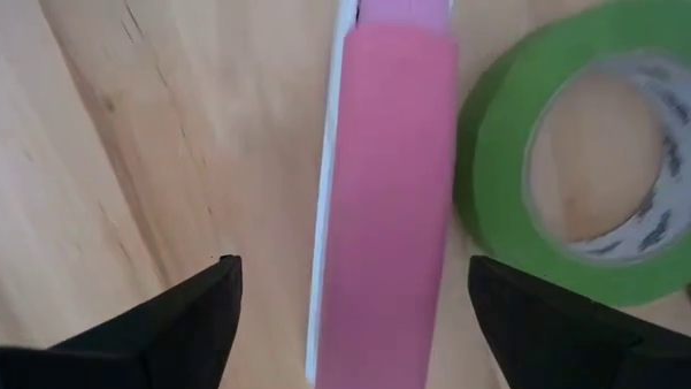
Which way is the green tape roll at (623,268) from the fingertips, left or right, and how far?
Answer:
right by 0.112 meters
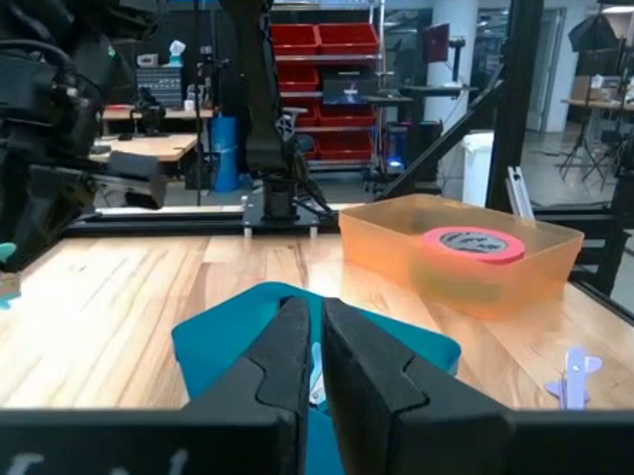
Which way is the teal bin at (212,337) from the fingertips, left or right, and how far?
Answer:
left by 0.062 meters
